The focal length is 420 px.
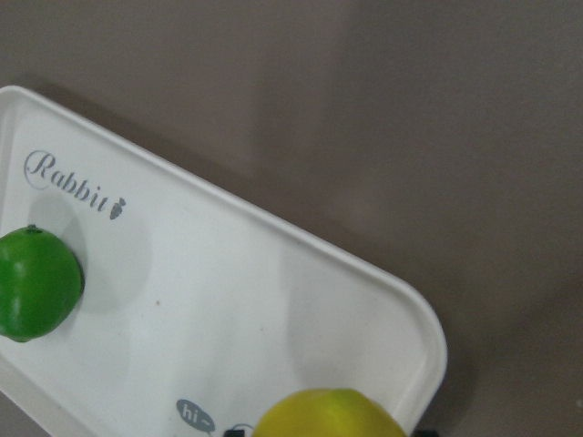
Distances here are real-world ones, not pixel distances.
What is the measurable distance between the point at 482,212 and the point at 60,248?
235 millimetres

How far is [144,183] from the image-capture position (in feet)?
0.781

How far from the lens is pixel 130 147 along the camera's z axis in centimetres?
22.3

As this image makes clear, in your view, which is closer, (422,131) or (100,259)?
(422,131)

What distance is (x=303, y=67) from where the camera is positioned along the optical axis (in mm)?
192

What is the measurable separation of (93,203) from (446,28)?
0.214 meters

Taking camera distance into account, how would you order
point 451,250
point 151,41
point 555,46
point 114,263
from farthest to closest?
point 114,263
point 151,41
point 451,250
point 555,46

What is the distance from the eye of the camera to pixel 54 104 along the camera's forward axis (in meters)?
0.241

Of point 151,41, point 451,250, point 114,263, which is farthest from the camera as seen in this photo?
point 114,263

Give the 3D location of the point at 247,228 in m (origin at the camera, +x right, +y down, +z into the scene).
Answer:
(-0.023, 0.006, 0.215)

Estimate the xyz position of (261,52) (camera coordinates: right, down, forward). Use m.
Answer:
(-0.015, -0.078, 0.199)

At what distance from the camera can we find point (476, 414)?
18.5 cm

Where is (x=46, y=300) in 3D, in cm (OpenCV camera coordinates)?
(-14.3, 4.9, 24.5)

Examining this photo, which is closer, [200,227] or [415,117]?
[415,117]

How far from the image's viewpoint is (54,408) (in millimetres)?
304

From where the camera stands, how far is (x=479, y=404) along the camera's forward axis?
18.4cm

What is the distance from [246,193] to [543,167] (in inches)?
5.16

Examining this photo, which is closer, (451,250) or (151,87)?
(451,250)

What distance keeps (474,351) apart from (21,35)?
0.311 metres

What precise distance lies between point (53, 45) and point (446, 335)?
270mm

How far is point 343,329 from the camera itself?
0.202m

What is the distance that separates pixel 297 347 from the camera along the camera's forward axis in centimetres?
21.4

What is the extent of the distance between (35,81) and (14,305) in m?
0.137
